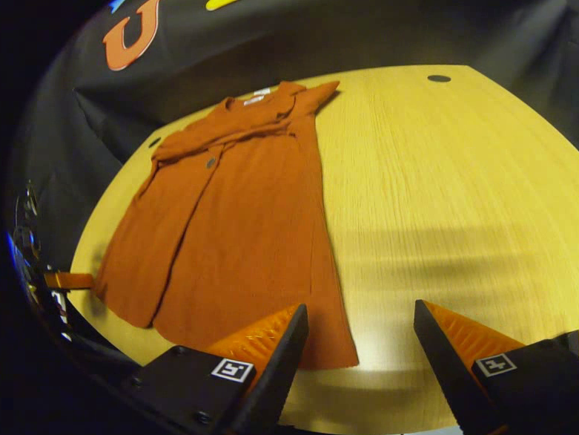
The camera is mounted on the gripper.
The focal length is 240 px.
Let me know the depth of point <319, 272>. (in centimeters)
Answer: ~19.2 cm
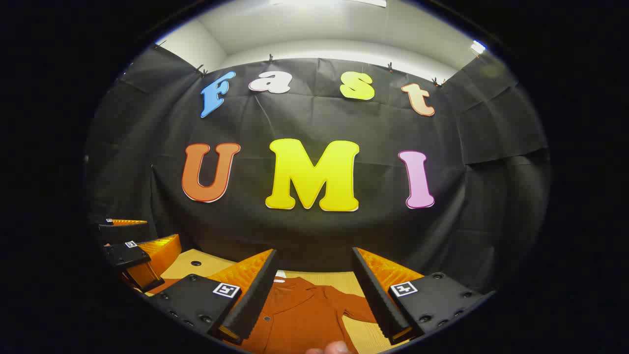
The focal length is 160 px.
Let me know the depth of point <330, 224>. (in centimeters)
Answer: ~58.9 cm
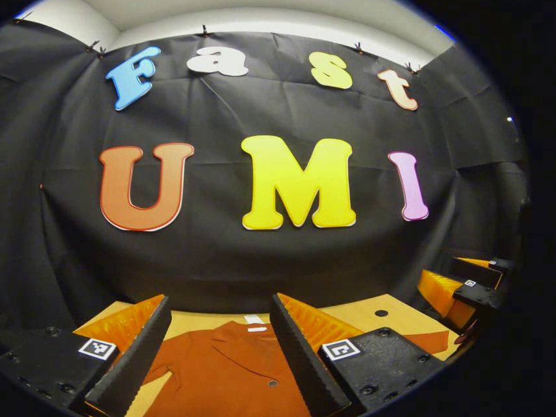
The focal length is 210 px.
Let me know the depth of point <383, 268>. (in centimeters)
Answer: ~72.6 cm
